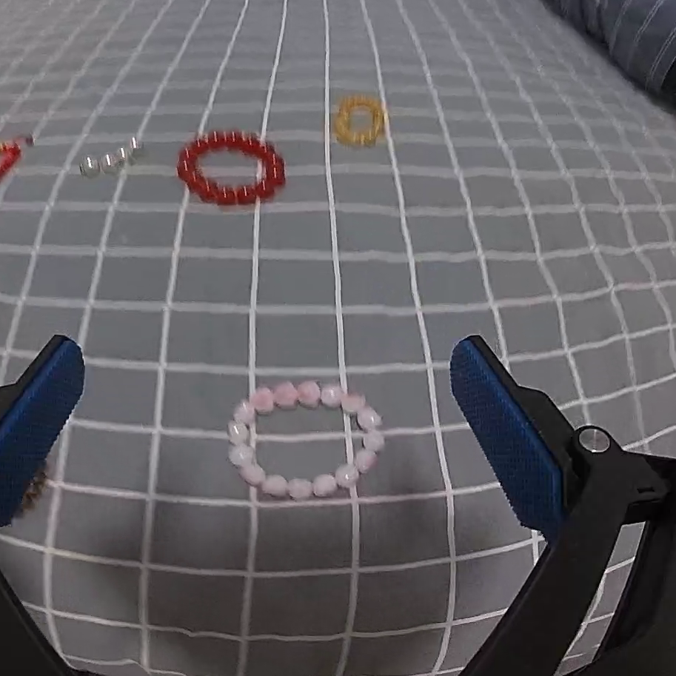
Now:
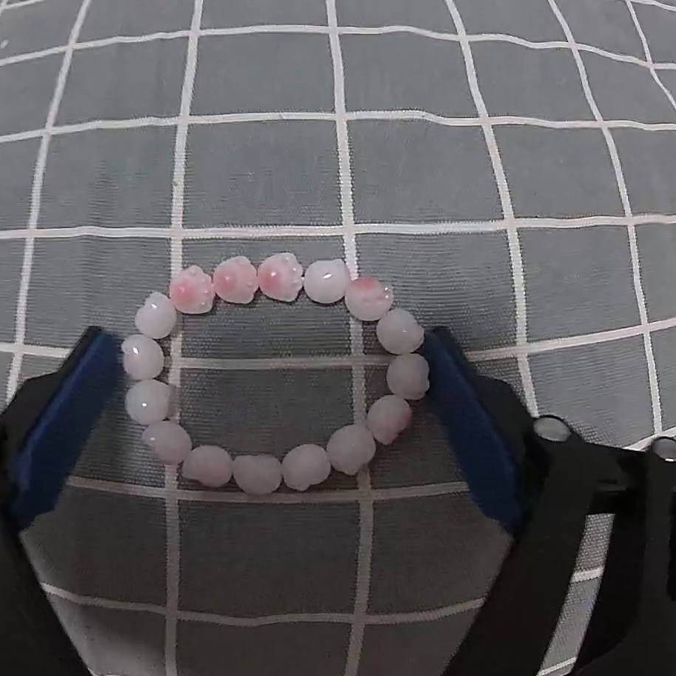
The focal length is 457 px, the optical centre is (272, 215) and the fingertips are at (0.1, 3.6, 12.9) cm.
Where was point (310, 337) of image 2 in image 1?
[324, 423]
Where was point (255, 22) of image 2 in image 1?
[290, 247]
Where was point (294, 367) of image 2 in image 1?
[315, 439]
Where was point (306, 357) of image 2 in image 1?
[322, 434]
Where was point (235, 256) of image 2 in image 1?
[284, 382]
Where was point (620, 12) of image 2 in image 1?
[521, 223]
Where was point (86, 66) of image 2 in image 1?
[188, 268]
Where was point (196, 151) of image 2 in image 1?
[261, 326]
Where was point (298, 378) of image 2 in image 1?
[318, 444]
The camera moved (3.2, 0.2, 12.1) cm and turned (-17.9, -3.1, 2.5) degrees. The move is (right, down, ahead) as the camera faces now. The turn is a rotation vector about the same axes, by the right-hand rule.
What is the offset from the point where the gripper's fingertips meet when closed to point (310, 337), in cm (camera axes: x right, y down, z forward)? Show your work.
In image 1: (324, 423)
Lens distortion: too large to triangulate
Depth ≈ 11.7 cm
Right of the camera = (x − centre x) × depth ÷ focal length = (310 − 272) × 11.7 ÷ 457 = 1.0 cm
Down from the camera = (y − centre y) × depth ÷ focal length = (337 − 215) × 11.7 ÷ 457 = 3.1 cm
Offset = (right, down, depth) − fingertips = (1.0, 3.1, 11.7) − (0.1, 3.6, 12.9) = (0.9, -0.5, -1.2) cm
Between the fingers? yes
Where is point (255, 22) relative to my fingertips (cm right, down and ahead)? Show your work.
In image 1: (290, 247)
Lens distortion: too large to triangulate
Depth ≈ 15.5 cm
Right of the camera ≈ -0.6 cm
Down from the camera ≈ -7.0 cm
Offset = (right, down, depth) − fingertips = (-0.6, -7.0, 15.5) − (0.1, 3.6, 12.9) = (-0.7, -10.6, 2.6) cm
Between the fingers? no
